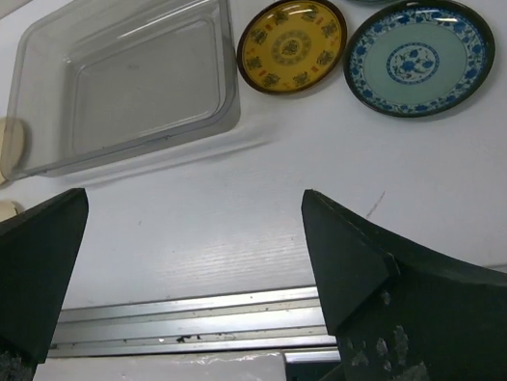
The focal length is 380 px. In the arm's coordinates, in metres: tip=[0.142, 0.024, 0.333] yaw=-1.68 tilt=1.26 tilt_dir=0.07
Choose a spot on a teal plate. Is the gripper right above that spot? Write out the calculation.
Teal plate: pixel (420, 56)
Going straight down, the gripper lands at: (344, 255)
Offset right in the picture: about 0.112 m
Offset up in the picture: about 0.220 m
Picture right, in the arm's axes = (cos(yaw), sin(yaw)) = (cos(-1.68), sin(-1.68)) = (-0.109, -0.994)
Picture up, in the arm's axes = (-sin(yaw), cos(yaw)) = (0.994, -0.109)
Move = offset right * picture right + offset up * picture up = 0.112 * (-0.109, -0.994) + 0.220 * (0.994, -0.109) = (0.206, -0.135) m
New position = tip + move = (0.142, 0.024) + (0.206, -0.135) = (0.348, -0.111) m
Distance to move = sqrt(0.206^2 + (-0.135)^2) = 0.246 m
Lined up (within 0.02 m)? 0.246 >= 0.02, so no
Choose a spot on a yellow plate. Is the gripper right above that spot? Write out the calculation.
Yellow plate: pixel (291, 44)
Going straight down, the gripper lands at: (344, 255)
Offset right in the picture: about -0.037 m
Offset up in the picture: about 0.284 m
Picture right, in the arm's axes = (cos(yaw), sin(yaw)) = (cos(-1.68), sin(-1.68)) = (-0.109, -0.994)
Picture up, in the arm's axes = (-sin(yaw), cos(yaw)) = (0.994, -0.109)
Move = offset right * picture right + offset up * picture up = -0.037 * (-0.109, -0.994) + 0.284 * (0.994, -0.109) = (0.286, 0.006) m
New position = tip + move = (0.142, 0.024) + (0.286, 0.006) = (0.428, 0.030) m
Distance to move = sqrt(0.286^2 + 0.006^2) = 0.286 m
Lined up (within 0.02 m)? 0.286 >= 0.02, so no
